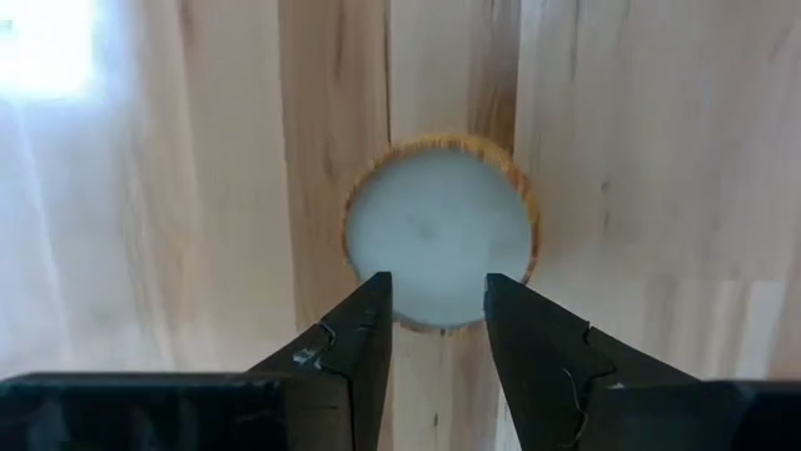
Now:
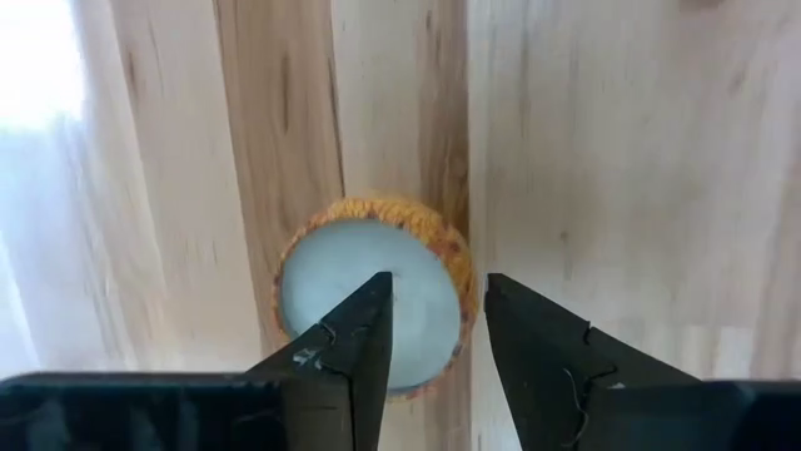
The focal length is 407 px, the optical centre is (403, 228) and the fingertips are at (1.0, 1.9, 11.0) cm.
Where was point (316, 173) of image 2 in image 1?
[364, 119]
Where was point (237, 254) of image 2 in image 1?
[278, 204]
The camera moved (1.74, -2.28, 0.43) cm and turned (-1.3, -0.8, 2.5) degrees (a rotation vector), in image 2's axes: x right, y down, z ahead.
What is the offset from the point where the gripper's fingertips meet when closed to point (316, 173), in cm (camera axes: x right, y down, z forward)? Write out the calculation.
Match in image 1: (364, 119)
Lens distortion: small
With the camera's turn undone = (364, 119) rotated by (1.3, 0.8, -2.5) degrees = (365, 111)
Shift in y = 111 − 173 = -62 px
Pixels from centre = 111 − 228 = -117 px
Depth = (focal length × move down − pixels from centre × move ahead) / shift = (407 × (-2.28) − (-117) × 0.43) / (-62) = (-927.96 − (-50.31)) / (-62) = -877.65 / (-62) = 14.2 cm
Right of the camera = (x − centre x) × depth / focal length = (316 − 403) × 14.2 / 407 = -3.0 cm
Down from the camera = (y − centre y) × depth / focal length = (173 − 228) × 14.2 / 407 = -1.9 cm
From the fingertips = (right, down, depth) − fingertips = (-3.0, -1.9, 14.2) − (1.0, 1.9, 11.0) = (-4.0, -3.8, 3.2) cm
If I closed now, would that point be between the fingertips? no
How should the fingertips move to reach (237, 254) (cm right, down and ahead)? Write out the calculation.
Match in image 1: (278, 204)
Lens distortion: small
With the camera's turn undone = (278, 204) rotated by (1.3, 0.8, -2.5) degrees = (283, 200)
Shift in y = 200 − 254 = -54 px
Pixels from centre = 200 − 228 = -28 px
Depth = (focal length × move down − pixels from centre × move ahead) / shift = (407 × (-2.28) − (-28) × 0.43) / (-54) = (-927.96 − (-12.04)) / (-54) = -915.92 / (-54) = 17.0 cm
Right of the camera = (x − centre x) × depth / focal length = (237 − 403) × 17.0 / 407 = -6.9 cm
Down from the camera = (y − centre y) × depth / focal length = (254 − 228) × 17.0 / 407 = 1.1 cm
From the fingertips = (right, down, depth) − fingertips = (-6.9, 1.1, 17.0) − (1.0, 1.9, 11.0) = (-7.9, -0.8, 6.0) cm
If I closed now, would that point be between the fingertips? no
